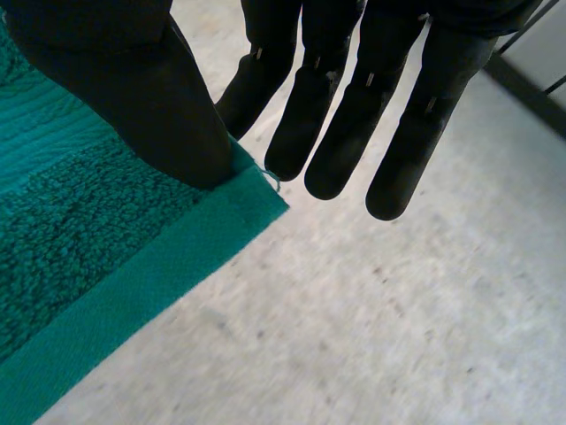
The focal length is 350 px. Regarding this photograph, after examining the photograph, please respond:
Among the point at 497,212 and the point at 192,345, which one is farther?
the point at 497,212

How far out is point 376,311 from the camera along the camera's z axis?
632mm

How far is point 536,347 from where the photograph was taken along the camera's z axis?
720mm

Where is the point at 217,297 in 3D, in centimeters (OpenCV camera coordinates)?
(-9.9, 13.7, 54.7)

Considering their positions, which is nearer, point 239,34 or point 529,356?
point 529,356

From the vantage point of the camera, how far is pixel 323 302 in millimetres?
604

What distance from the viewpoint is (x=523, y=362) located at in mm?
693

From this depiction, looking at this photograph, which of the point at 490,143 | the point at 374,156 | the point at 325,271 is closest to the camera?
the point at 325,271

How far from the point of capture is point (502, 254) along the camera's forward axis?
816 millimetres

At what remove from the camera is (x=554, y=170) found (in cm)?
105.8

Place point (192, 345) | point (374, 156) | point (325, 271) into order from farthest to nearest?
point (374, 156), point (325, 271), point (192, 345)

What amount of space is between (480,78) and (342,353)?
1.071 metres

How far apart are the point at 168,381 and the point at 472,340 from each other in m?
0.567

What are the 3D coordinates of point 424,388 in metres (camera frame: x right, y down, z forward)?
(0.249, 0.308, 0.596)

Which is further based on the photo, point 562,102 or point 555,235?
point 562,102

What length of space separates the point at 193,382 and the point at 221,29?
2.482 ft

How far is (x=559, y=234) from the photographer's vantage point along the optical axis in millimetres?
922

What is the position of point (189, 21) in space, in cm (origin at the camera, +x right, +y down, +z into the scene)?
(-21.0, -43.7, 80.4)

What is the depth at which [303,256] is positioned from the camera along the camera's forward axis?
633 millimetres

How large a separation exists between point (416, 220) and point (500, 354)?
30.7 centimetres

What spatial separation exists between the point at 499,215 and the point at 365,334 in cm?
52.8

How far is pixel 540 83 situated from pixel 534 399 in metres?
0.998

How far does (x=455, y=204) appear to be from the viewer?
2.754ft
